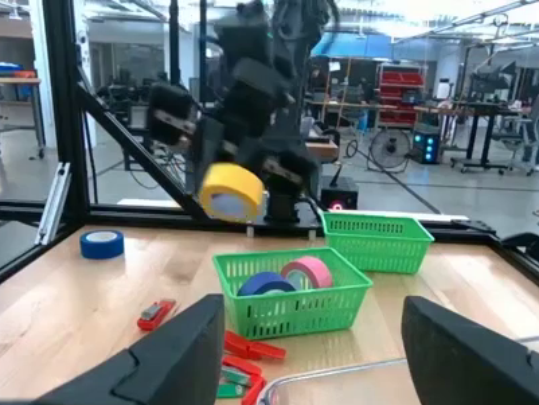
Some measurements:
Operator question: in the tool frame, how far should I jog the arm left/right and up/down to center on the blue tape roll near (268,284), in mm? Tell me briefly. Go 20 mm to the left and 136 mm down.
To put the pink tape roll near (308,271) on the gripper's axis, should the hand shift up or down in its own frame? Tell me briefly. You'd move down.
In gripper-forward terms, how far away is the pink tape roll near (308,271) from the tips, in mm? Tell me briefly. 336 mm more.
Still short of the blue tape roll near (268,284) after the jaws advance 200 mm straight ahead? yep
